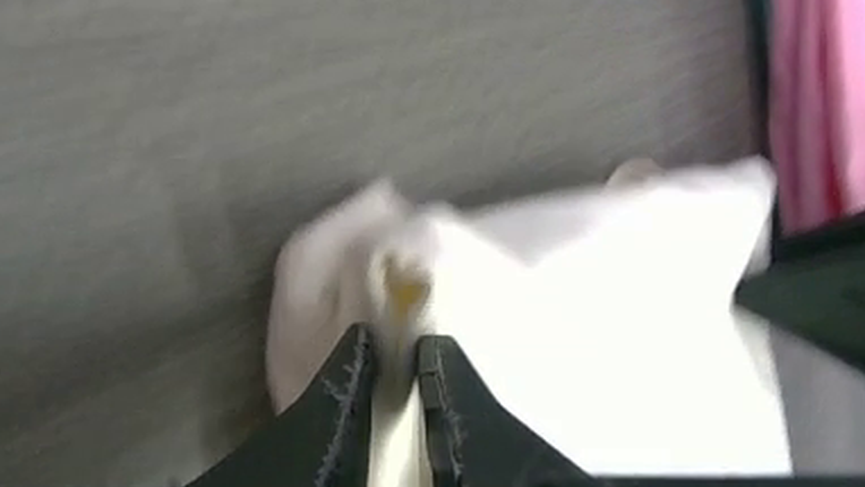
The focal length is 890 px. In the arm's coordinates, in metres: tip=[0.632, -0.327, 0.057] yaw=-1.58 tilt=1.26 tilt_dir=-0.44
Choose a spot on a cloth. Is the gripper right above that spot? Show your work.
Cloth: at (852, 141)
Spot straight below the gripper: (301, 348)
Offset right in the image: about 0.310 m
Offset up in the image: about 0.103 m
Image right, in the arm's axes = (cos(yaw), sin(yaw)) = (cos(-1.58), sin(-1.58)) = (-0.009, -1.000)
Image up, in the arm's axes = (-sin(yaw), cos(yaw)) = (1.000, -0.009)
Move = offset right * image right + offset up * image up = 0.310 * (-0.009, -1.000) + 0.103 * (1.000, -0.009) = (0.100, -0.311) m
Target = tip + move = (0.632, -0.327) + (0.100, -0.311) = (0.732, -0.638) m
Distance to move = sqrt(0.100^2 + (-0.311)^2) = 0.327 m
Lined up (within 0.02 m)? 0.327 >= 0.02, so no
